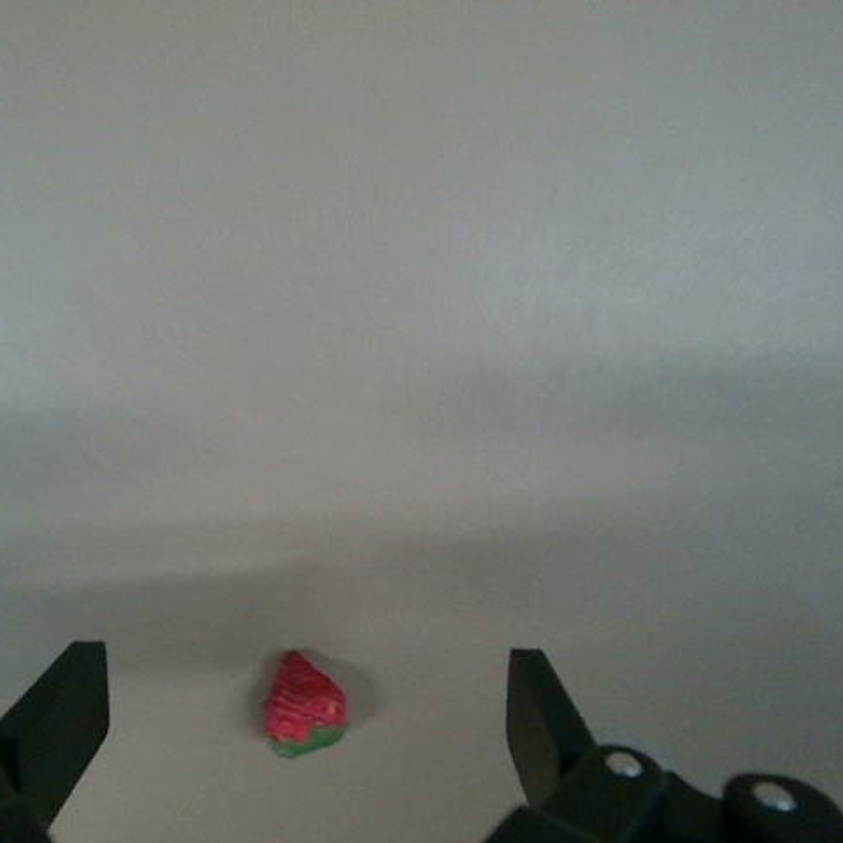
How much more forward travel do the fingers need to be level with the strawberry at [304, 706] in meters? Roughly 0.080 meters.
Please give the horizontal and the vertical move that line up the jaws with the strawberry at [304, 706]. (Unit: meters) Left 0.007 meters and down 0.047 meters.
